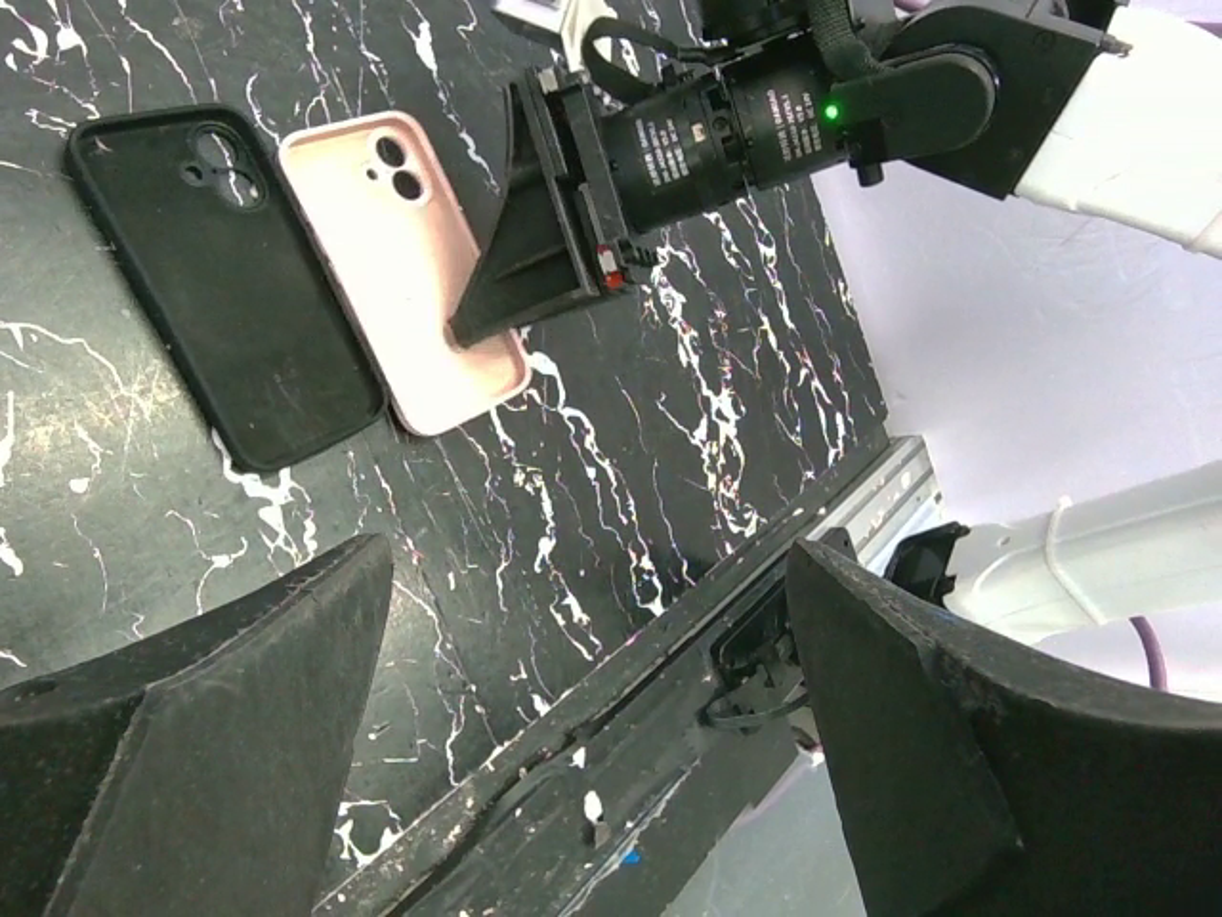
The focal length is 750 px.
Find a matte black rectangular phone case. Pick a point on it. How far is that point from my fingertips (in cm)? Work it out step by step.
Where the fingertips would meet: pixel (587, 556), depth ≈ 14.9 cm
Matte black rectangular phone case: pixel (180, 186), depth ≈ 30.9 cm
Forward = object depth − fingertip depth = 30.9 − 14.9 = 16.0 cm
Right of the fingertips ≈ -17.2 cm
Down from the fingertips ≈ -13.4 cm
Distance = √(forward² + right² + down²) = √(16.0² + (-17.2)² + (-13.4)²) = 27.0 cm
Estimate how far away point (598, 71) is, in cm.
33.0
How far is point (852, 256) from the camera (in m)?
0.703
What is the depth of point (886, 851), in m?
0.101
